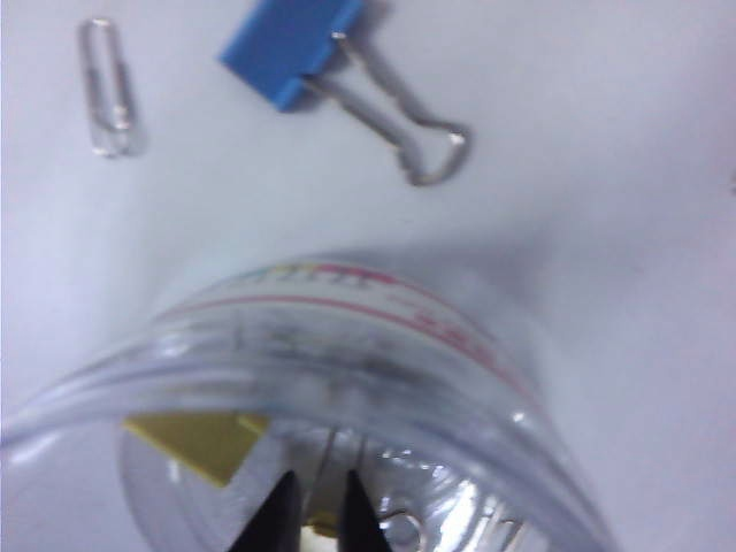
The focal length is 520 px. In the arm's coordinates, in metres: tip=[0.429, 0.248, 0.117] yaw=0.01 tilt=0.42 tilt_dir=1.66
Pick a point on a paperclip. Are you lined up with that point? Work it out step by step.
Paperclip: pixel (110, 114)
Spot straight below the gripper: (340, 425)
Error right in the picture ≈ -0.048 m
Error up in the picture ≈ 0.067 m
Picture right, in the arm's axes = (cos(yaw), sin(yaw)) = (cos(0.01), sin(0.01)) = (1.000, 0.010)
Picture up, in the arm's axes = (-sin(yaw), cos(yaw)) = (-0.010, 1.000)
Move = error right · picture right + error up · picture up = -0.048 · (1.000, 0.010) + 0.067 · (-0.010, 1.000) = (-0.049, 0.067) m
New position = tip + move = (0.429, 0.248) + (-0.049, 0.067) = (0.380, 0.315) m
Distance to move = √((-0.049)² + 0.067²) = 0.083 m
Lined up (within 0.02 m)? 0.083 ≥ 0.02, so no
